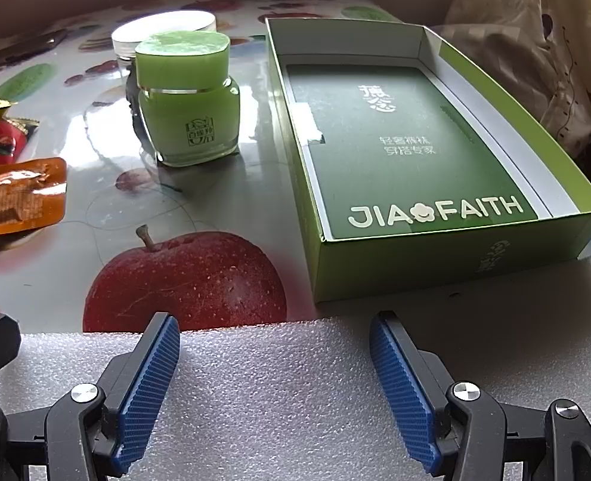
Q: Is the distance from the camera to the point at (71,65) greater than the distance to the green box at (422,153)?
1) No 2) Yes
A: 2) Yes
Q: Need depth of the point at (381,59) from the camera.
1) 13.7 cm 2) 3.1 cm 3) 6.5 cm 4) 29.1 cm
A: 4) 29.1 cm
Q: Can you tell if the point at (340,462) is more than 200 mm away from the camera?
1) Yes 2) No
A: 2) No
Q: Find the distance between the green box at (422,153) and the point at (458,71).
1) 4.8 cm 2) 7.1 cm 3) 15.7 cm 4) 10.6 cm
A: 4) 10.6 cm
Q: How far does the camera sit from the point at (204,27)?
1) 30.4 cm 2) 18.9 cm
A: 2) 18.9 cm
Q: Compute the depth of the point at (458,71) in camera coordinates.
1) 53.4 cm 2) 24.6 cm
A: 2) 24.6 cm
